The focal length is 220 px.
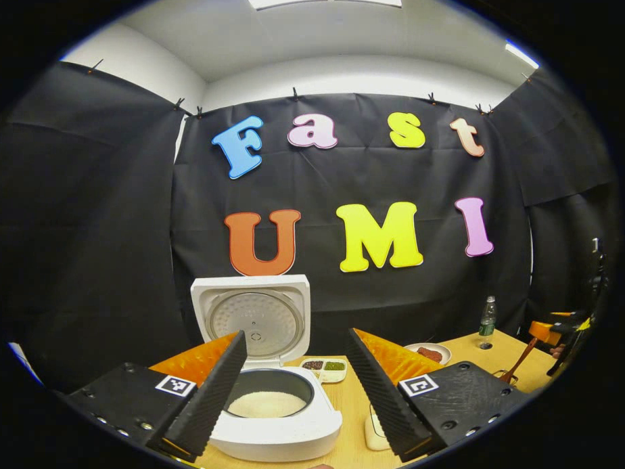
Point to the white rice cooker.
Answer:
(276, 425)

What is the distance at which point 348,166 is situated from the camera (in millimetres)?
834

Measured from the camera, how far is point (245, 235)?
826mm

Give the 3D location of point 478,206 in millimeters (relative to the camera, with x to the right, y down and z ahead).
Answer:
(726, -146, 730)

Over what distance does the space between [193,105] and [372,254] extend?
4.838 ft

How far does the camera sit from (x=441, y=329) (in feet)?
2.351

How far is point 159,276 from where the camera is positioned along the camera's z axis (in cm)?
70.4

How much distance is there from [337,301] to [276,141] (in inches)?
31.56

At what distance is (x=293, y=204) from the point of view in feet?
2.754

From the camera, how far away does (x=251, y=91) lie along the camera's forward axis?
1025mm

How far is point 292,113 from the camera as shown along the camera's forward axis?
0.891 meters

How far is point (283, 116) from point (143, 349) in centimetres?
132.6

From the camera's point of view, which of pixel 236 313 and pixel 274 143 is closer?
pixel 236 313

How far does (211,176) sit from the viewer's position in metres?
0.869

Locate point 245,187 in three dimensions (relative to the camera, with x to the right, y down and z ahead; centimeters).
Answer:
(-28.3, -22.9, 86.4)

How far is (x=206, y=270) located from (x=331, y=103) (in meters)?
1.042

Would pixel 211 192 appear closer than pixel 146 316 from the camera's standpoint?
No

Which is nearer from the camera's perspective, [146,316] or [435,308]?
[146,316]
